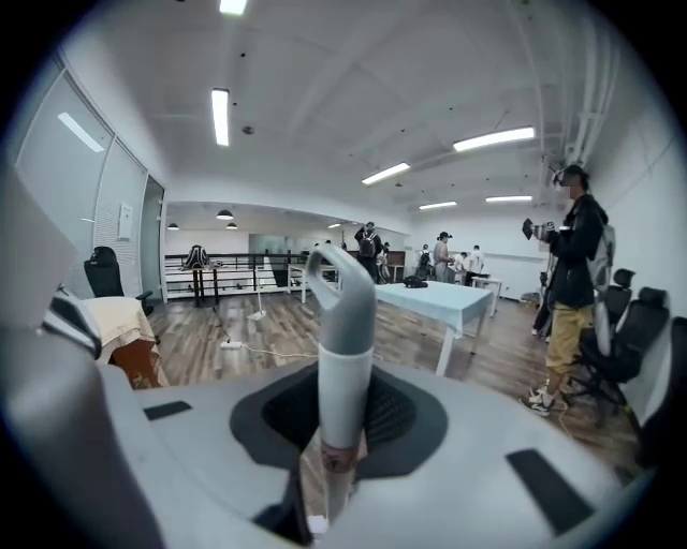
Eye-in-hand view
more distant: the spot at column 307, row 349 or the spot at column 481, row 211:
The spot at column 481, row 211.
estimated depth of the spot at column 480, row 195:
12.8 ft.
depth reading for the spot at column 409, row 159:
10.8 ft.
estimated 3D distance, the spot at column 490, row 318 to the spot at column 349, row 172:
16.6 ft.
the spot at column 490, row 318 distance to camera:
8.3 ft.
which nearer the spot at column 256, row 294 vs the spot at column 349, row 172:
The spot at column 256, row 294.
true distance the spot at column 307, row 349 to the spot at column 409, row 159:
14.7 ft.
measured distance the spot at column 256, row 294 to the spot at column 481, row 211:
23.2 ft.
